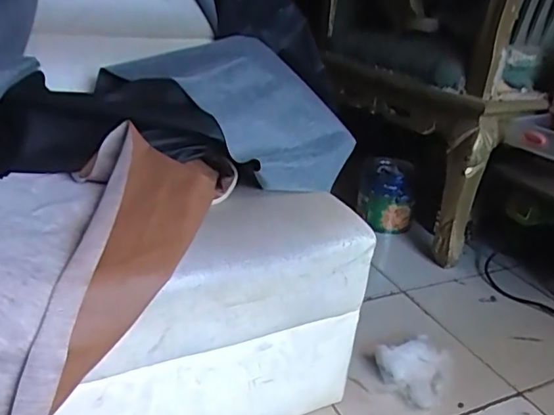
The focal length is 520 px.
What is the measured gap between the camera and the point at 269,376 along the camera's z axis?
2.165 feet

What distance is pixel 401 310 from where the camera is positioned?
1005 millimetres

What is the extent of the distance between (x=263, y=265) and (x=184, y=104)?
9.59 inches

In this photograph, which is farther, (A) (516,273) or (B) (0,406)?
(A) (516,273)

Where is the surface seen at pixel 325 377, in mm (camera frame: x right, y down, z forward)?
(67, 234, 711)

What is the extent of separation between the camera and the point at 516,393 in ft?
2.720

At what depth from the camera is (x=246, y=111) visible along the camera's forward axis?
0.736 metres

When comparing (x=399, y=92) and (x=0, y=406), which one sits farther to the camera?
(x=399, y=92)

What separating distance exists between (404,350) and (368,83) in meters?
0.827

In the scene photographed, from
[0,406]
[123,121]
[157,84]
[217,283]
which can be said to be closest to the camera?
[0,406]

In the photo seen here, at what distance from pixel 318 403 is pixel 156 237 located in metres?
0.355

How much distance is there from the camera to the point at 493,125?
3.568ft

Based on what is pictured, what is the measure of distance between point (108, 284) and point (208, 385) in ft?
0.606

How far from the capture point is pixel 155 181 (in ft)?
2.077

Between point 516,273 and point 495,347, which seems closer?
point 495,347

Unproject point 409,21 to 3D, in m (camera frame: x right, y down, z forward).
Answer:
(0.326, -0.458, 1.278)

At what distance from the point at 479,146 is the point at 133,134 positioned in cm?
74.2

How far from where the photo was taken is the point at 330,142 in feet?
2.491

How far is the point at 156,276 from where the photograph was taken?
54.2 centimetres

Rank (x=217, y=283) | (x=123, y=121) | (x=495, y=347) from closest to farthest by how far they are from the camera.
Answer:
(x=217, y=283)
(x=123, y=121)
(x=495, y=347)

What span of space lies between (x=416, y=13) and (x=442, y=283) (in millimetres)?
654

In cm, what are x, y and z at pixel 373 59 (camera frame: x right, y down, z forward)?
(26.4, -40.5, 141.6)

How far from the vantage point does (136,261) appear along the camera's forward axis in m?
0.543
